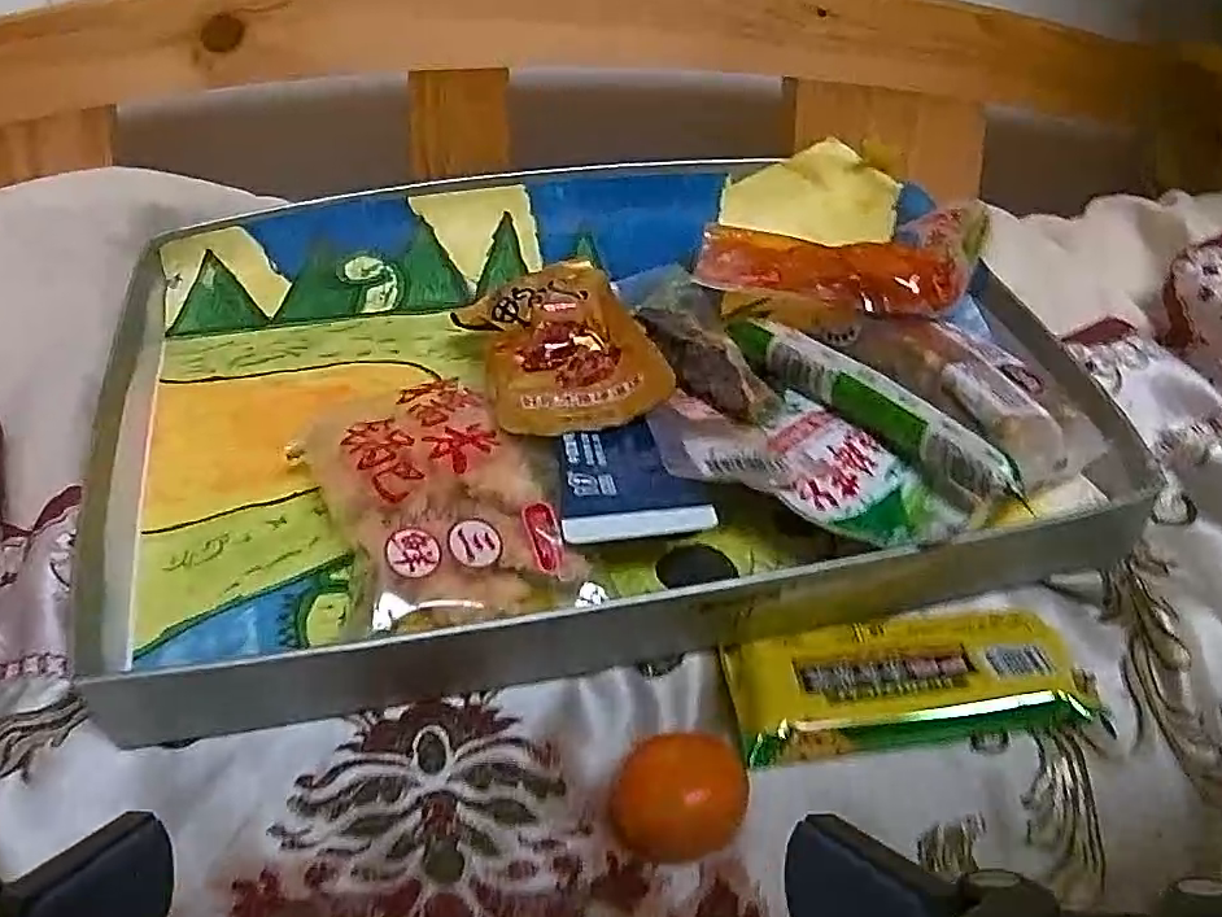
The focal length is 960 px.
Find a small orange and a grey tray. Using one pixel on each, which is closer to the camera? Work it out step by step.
Small orange: pixel (679, 791), depth ≈ 22.8 cm
Grey tray: pixel (160, 704), depth ≈ 25.6 cm
Comparison: 22.8 < 25.6
Answer: small orange
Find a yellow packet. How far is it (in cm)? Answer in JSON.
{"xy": [830, 693], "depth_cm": 25.3}
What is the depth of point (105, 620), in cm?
28.2
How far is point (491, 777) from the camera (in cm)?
24.6
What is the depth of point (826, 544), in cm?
28.8
